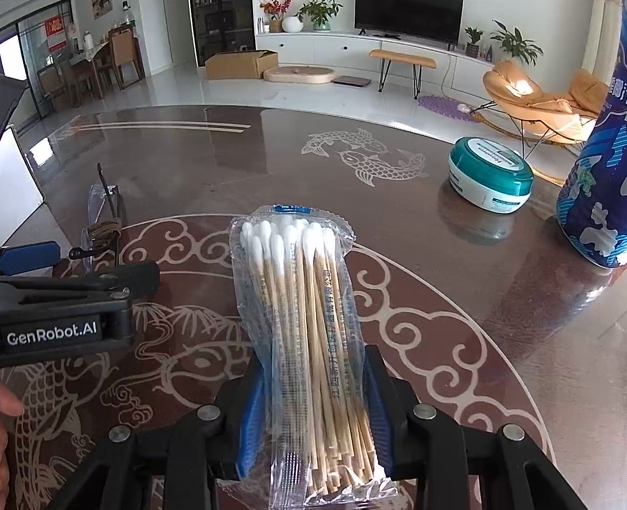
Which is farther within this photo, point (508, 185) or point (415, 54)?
point (415, 54)

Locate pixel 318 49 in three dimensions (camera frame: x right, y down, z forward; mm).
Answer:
(44, -1808, 2217)

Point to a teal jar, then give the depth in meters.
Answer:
[490,178], 0.185 meters

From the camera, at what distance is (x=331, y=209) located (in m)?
0.199

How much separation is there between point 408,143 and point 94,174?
12.96 inches

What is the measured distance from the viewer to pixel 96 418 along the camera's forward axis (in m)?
0.100

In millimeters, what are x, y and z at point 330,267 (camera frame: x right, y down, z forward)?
(7, 5, 124)

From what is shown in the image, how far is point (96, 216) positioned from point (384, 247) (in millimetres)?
226

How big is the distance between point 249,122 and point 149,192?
145 millimetres

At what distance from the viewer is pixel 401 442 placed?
0.197 ft

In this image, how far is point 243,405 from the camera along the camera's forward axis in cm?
7.3

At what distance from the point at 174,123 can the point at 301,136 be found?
0.180 metres

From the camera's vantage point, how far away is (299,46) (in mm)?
2258

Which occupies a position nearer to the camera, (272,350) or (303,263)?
(272,350)

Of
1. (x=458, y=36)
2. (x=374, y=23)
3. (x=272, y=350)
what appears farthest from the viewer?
(x=374, y=23)

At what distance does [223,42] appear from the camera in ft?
8.235

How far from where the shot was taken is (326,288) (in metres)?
0.118

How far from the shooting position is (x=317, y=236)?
0.134 metres
